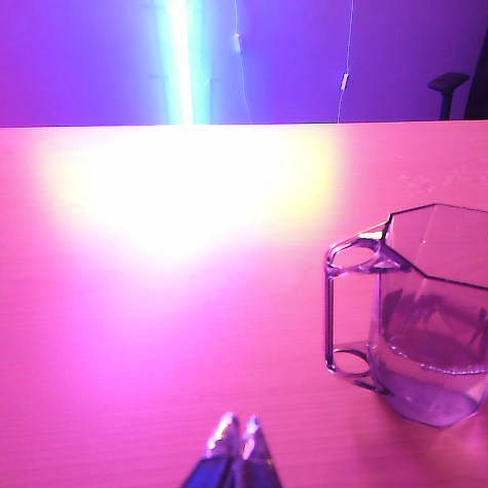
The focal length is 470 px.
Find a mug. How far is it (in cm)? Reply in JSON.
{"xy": [451, 350], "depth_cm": 22.2}
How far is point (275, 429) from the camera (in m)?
0.257
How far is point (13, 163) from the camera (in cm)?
55.1
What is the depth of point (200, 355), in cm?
30.2
